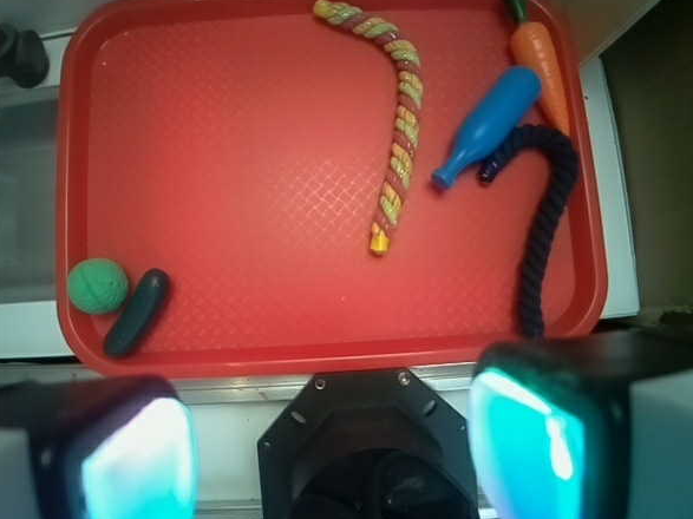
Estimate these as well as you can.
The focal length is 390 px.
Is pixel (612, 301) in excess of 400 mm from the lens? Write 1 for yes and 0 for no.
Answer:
0
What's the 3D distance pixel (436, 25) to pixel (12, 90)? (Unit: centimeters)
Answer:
36.2
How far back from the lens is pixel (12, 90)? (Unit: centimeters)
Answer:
29.4
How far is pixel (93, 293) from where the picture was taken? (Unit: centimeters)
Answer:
26.4
